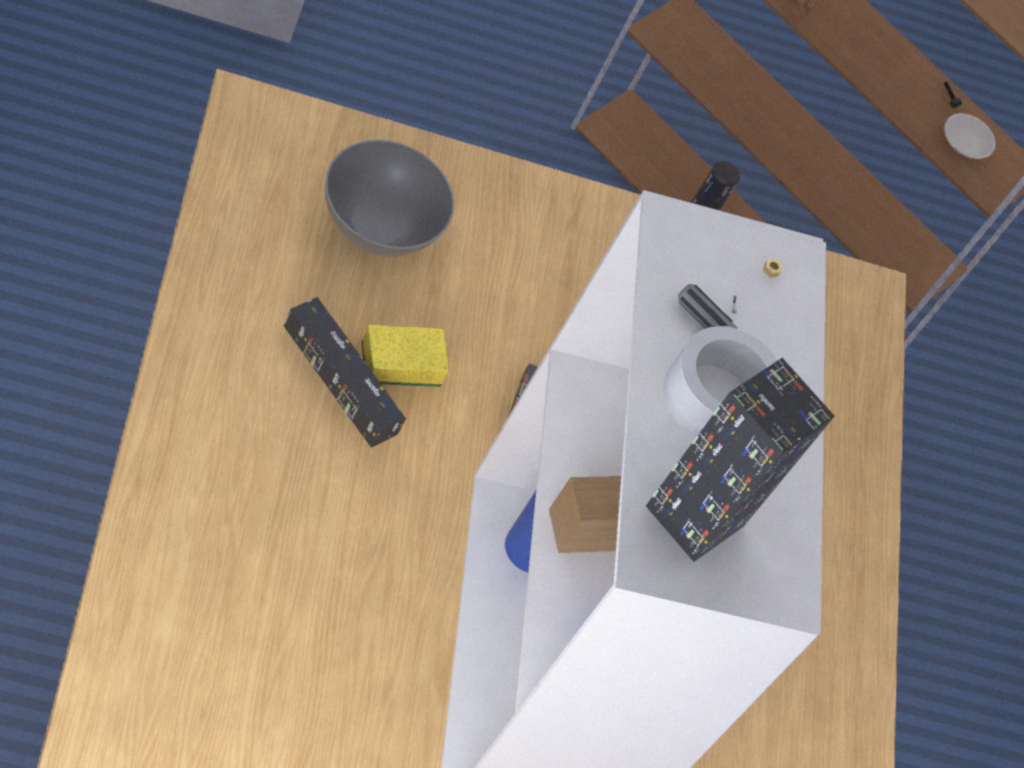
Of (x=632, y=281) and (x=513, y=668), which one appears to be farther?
(x=513, y=668)

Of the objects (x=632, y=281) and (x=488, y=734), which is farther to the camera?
(x=488, y=734)

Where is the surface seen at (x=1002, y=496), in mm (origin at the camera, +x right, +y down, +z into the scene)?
(872, 200, 4058)

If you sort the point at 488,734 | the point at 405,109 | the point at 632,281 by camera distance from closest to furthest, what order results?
the point at 632,281 < the point at 488,734 < the point at 405,109

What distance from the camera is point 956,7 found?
4695 millimetres

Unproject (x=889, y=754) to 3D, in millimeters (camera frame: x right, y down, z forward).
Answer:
(459, 450, 2774)

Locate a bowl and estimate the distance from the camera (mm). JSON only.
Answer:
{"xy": [388, 197], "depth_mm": 2976}

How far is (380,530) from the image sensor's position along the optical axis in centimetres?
272.0

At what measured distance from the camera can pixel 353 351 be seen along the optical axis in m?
2.792

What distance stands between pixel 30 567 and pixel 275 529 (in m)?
0.868

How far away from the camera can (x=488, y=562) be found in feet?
8.971

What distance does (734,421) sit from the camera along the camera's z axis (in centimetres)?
196.3

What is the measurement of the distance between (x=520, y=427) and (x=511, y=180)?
0.493 metres

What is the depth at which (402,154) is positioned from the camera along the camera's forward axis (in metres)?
2.959

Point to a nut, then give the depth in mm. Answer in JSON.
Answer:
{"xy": [774, 265], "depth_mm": 2315}

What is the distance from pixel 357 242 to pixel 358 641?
53.0 centimetres

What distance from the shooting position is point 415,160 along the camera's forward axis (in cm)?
295.9

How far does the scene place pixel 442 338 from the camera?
111.98 inches

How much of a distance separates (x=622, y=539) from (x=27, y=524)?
5.242ft
